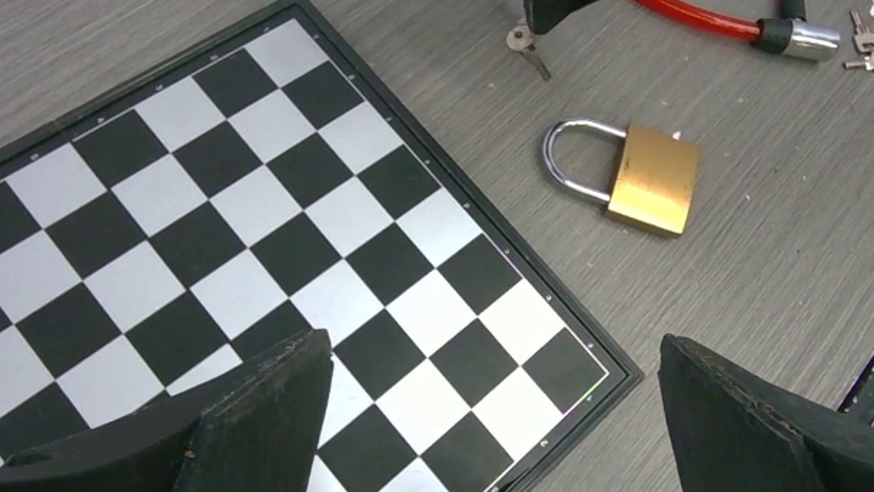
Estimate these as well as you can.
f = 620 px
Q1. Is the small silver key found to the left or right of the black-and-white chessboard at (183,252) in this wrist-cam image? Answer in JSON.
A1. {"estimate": "right"}

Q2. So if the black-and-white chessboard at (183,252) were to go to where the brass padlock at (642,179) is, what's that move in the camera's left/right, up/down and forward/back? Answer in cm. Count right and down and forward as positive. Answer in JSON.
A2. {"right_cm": 25.5, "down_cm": -4.8, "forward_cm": 6.7}

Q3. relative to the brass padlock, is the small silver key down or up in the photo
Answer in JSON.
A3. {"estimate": "up"}

